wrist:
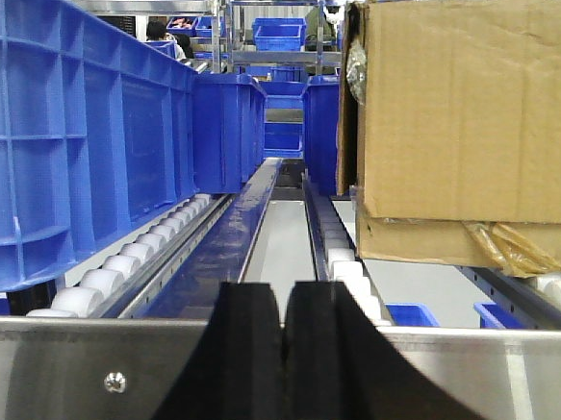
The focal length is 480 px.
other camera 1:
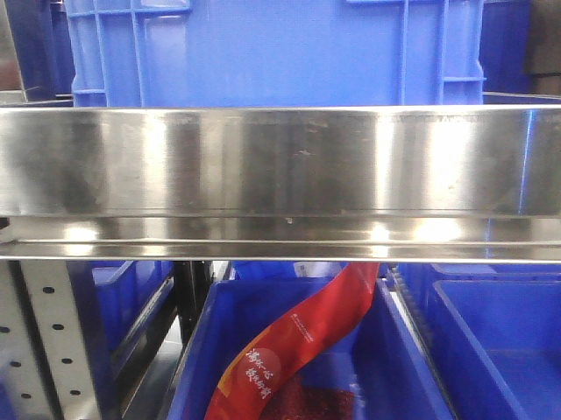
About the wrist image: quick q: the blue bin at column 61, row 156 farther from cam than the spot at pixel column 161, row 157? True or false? False
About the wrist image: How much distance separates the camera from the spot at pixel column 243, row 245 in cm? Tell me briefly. Maybe 40.3 cm.
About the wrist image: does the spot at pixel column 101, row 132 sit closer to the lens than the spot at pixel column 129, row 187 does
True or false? True
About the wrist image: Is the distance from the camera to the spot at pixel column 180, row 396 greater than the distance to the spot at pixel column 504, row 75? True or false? False
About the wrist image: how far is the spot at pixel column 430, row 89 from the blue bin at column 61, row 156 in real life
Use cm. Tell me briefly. approx 24.8 cm
